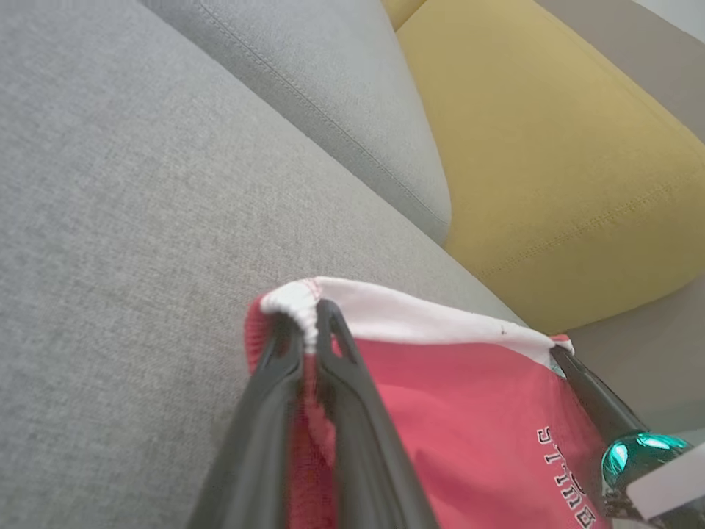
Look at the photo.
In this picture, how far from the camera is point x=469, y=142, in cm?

Looks like 77.8 cm.

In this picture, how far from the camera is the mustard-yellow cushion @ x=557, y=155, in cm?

Looks like 62.8 cm.

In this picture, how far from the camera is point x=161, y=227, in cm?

Looks like 12.6 cm.

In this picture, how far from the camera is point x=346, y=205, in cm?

Looks like 25.8 cm.

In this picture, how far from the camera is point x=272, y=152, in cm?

Looks like 21.8 cm.

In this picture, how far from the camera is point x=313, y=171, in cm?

Looks like 24.9 cm.

